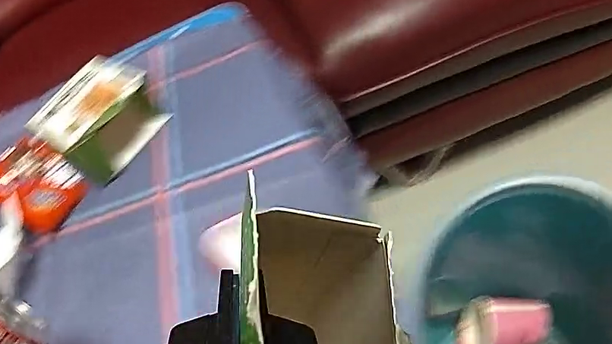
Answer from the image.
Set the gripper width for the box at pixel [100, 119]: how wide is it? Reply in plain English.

Around 106 mm across.

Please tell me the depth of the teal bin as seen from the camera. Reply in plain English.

Somewhere near 359 mm.

